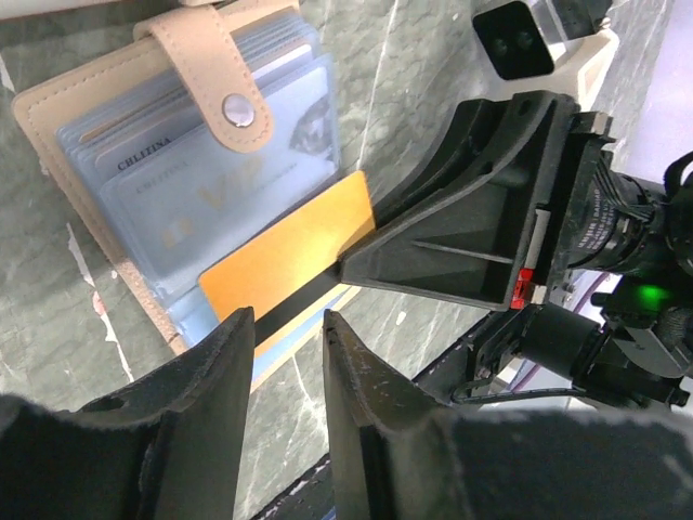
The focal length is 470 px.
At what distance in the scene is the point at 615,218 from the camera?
0.802 ft

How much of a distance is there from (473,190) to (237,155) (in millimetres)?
113

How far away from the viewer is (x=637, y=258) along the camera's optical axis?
10.35 inches

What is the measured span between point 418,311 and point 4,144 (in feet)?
0.880

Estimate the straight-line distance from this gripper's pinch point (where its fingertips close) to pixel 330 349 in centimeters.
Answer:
4.2

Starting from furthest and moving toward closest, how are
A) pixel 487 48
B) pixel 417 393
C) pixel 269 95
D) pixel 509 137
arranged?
pixel 487 48 → pixel 509 137 → pixel 269 95 → pixel 417 393

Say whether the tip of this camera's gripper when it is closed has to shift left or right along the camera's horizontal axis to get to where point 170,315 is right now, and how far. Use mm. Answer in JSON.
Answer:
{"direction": "left", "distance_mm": 48}

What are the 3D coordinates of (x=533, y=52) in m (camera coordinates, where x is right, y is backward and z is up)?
(0.097, -0.252, 0.108)

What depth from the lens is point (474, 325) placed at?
42.7cm

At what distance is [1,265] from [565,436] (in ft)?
0.510

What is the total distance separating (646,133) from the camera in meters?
0.594

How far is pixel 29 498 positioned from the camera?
3.4 centimetres

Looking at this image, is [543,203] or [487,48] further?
[487,48]

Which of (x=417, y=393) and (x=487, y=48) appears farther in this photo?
(x=487, y=48)

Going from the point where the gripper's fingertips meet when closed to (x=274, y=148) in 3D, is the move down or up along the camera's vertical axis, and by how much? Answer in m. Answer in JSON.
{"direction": "up", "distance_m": 0.059}

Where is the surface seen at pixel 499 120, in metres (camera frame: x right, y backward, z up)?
(0.076, -0.240, 0.069)

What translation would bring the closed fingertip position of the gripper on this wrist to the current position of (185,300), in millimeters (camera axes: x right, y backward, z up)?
(-42, -24, 3)

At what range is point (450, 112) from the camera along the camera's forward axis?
0.276 metres

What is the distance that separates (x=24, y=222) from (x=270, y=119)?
0.081 metres

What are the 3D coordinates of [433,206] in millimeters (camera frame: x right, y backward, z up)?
(38, -213, 24)

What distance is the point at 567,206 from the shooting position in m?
0.217

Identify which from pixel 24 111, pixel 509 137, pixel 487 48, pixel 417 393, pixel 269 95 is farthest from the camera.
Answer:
pixel 487 48

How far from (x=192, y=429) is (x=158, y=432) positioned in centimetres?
1.7

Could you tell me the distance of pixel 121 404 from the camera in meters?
0.071

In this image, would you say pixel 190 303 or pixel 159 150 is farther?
pixel 190 303

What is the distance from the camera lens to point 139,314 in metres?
0.174

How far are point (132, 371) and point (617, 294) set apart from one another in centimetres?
28.0
